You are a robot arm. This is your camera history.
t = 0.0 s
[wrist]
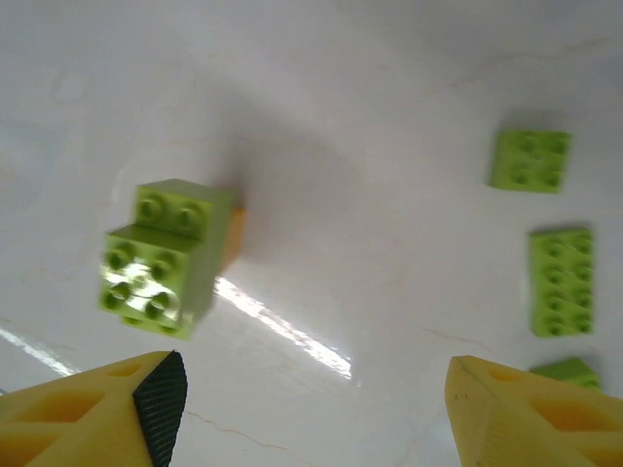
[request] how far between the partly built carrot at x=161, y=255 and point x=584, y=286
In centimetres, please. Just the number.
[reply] 22.4
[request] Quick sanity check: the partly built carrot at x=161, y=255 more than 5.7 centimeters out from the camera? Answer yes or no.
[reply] Yes.
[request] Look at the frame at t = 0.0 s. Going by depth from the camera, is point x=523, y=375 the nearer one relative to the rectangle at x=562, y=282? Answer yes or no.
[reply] Yes.
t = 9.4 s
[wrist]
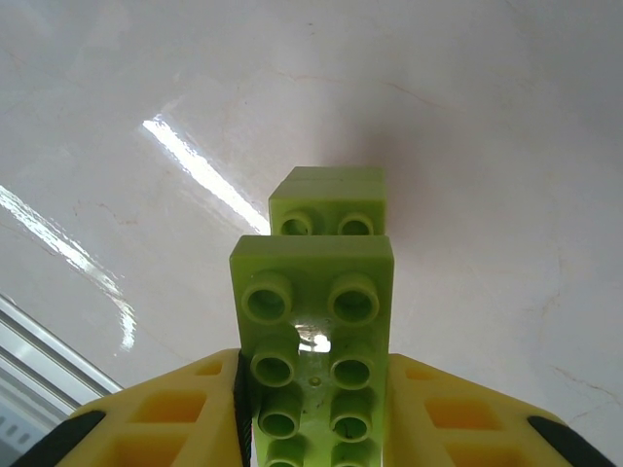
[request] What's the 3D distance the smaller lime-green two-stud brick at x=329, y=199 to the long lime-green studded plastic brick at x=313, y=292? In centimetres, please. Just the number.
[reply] 3.4
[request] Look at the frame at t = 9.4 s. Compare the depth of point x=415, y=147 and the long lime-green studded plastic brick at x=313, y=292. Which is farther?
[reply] point x=415, y=147
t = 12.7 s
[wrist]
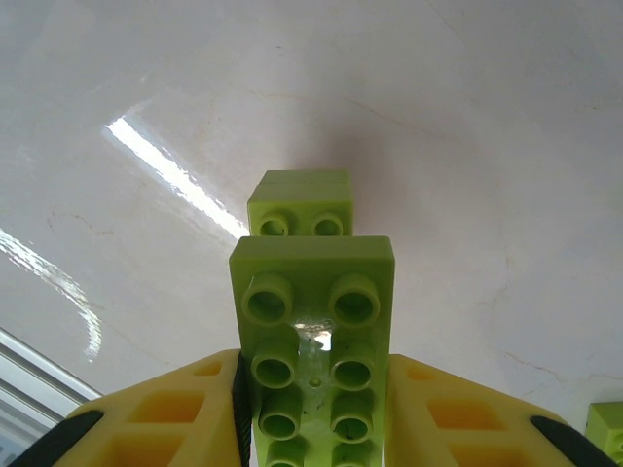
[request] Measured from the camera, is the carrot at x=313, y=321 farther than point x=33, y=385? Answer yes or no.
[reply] No.
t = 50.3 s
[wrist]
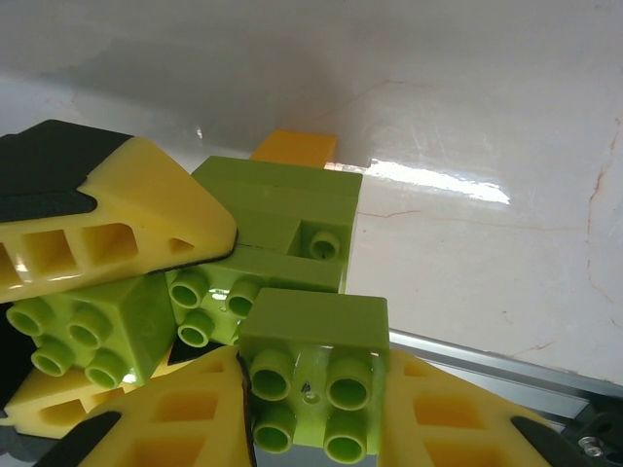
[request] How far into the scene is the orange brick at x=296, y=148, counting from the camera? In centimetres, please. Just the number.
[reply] 17.2
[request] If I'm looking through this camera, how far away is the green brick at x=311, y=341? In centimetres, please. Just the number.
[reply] 8.0
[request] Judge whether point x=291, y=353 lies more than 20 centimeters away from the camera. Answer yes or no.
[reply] No.
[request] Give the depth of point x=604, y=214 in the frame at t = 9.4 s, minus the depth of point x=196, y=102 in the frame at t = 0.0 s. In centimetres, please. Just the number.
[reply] -5.4
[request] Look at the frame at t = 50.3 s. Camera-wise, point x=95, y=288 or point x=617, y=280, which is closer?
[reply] point x=95, y=288
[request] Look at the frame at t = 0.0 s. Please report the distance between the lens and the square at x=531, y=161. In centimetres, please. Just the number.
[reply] 19.4
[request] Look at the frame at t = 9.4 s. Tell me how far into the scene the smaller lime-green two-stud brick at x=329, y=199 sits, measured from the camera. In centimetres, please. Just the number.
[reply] 10.3
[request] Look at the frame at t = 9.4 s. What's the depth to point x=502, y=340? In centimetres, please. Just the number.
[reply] 19.8
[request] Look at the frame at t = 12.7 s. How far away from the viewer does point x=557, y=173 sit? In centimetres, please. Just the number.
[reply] 18.0
